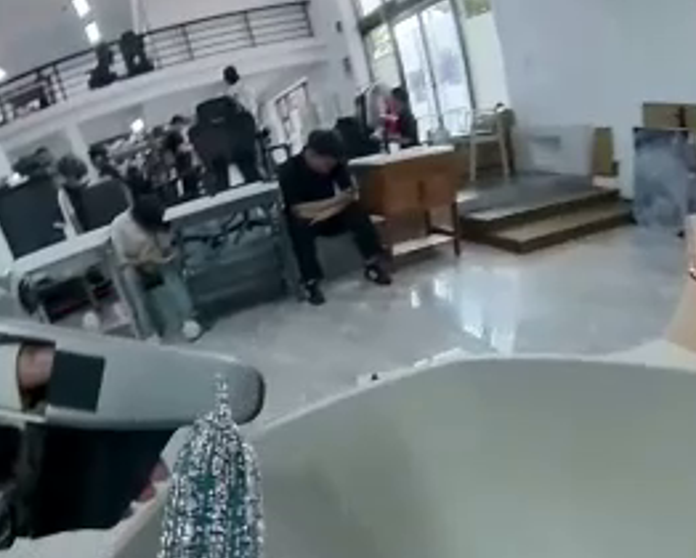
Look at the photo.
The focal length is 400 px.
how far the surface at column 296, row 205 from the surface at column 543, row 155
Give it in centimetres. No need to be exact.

Roughly 302 cm.

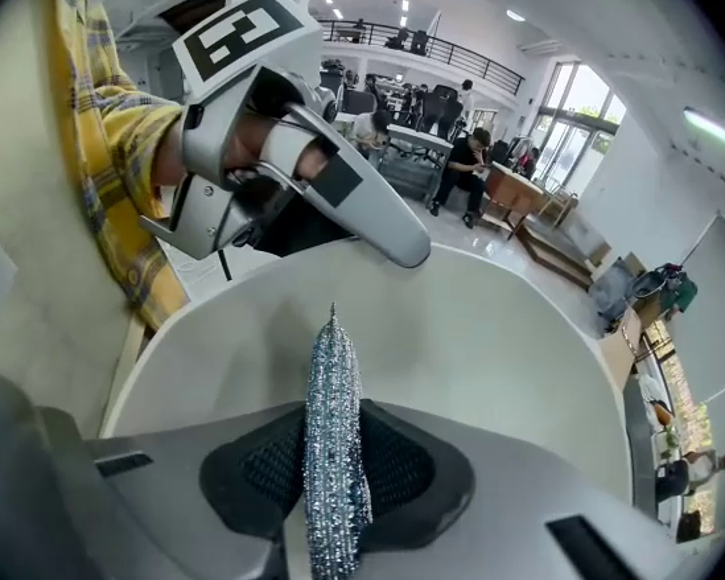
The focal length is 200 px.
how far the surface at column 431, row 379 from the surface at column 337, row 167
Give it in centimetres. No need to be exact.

Roughly 19 cm.

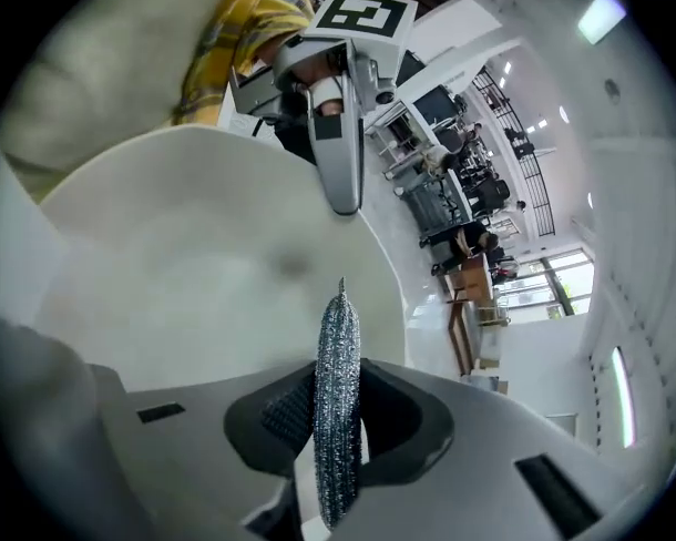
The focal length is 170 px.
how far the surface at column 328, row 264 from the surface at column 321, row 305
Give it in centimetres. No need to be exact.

Roughly 5 cm.

